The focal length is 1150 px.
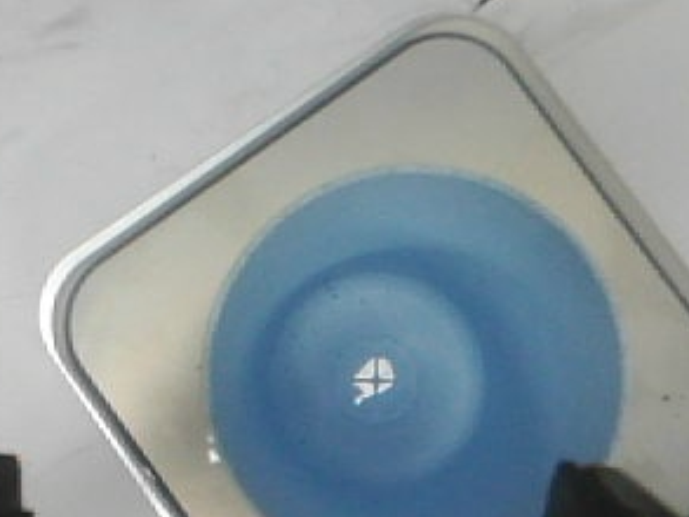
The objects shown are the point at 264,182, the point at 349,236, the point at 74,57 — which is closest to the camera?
the point at 349,236

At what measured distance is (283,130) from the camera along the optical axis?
291 millimetres

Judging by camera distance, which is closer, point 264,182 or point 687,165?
point 264,182

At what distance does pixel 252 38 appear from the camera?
1.089 ft

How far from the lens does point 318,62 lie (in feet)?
1.089

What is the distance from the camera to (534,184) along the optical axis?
0.292 meters

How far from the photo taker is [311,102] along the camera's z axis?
29.2 cm

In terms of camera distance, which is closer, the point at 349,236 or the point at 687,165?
the point at 349,236

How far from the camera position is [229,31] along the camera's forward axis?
0.332 meters

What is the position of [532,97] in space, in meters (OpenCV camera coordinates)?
(0.048, -0.041, 0.296)

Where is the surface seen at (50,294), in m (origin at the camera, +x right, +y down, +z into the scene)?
(-0.073, 0.009, 0.285)

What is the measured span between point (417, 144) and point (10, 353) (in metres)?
0.126

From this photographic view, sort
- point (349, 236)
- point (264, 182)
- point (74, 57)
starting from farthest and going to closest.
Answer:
point (74, 57), point (264, 182), point (349, 236)

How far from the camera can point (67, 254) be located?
320 mm

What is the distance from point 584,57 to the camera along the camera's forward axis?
0.338 metres

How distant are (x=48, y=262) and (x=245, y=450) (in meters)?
0.135

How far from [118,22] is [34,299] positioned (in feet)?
0.272

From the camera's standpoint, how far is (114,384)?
280 mm

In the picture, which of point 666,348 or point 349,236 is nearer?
point 349,236

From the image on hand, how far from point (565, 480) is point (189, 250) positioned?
179 millimetres

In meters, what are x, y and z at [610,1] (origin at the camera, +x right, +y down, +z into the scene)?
(0.077, -0.075, 0.341)

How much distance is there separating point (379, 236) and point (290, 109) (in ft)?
0.252
